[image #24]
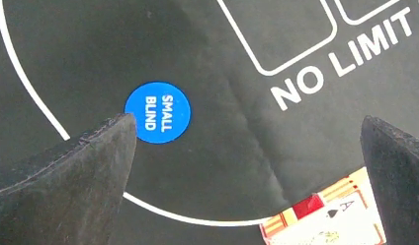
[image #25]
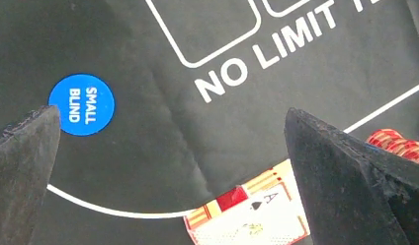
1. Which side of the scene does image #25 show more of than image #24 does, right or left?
right
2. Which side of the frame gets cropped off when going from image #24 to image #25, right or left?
left
